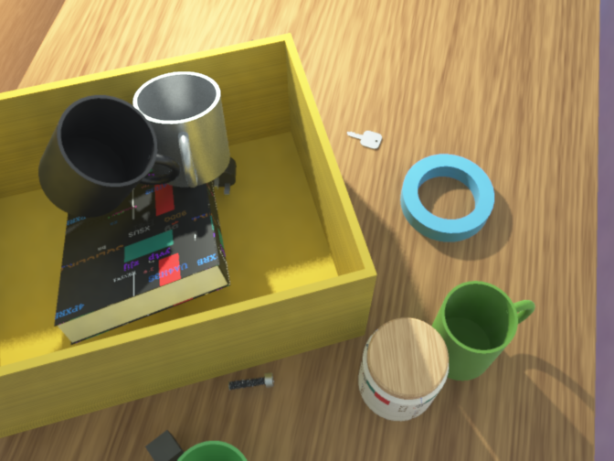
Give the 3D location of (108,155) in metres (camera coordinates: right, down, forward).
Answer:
(-0.211, -0.079, 0.690)

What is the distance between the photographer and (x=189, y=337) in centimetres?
57.5

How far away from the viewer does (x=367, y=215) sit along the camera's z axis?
0.792 m

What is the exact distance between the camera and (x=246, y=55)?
2.310 feet

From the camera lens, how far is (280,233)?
2.554ft

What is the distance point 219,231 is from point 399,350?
218 millimetres

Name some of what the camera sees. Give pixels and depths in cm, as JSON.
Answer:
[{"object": "key", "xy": [367, 139], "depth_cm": 84.1}, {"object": "mug", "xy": [101, 155], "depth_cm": 68.7}, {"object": "bolt", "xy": [252, 382], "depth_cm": 68.7}, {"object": "block", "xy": [164, 447], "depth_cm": 64.4}]

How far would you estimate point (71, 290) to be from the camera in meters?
0.625

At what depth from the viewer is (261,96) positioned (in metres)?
0.771

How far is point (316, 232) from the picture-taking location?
778mm

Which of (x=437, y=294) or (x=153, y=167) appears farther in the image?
(x=437, y=294)

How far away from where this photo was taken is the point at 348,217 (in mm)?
597

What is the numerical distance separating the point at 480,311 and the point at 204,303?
310mm

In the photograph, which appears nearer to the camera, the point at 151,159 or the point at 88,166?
the point at 151,159

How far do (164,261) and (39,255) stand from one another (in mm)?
236

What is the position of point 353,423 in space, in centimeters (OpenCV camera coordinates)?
(4.9, 20.3, 67.7)

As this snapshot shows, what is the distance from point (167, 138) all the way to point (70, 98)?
13.2 centimetres
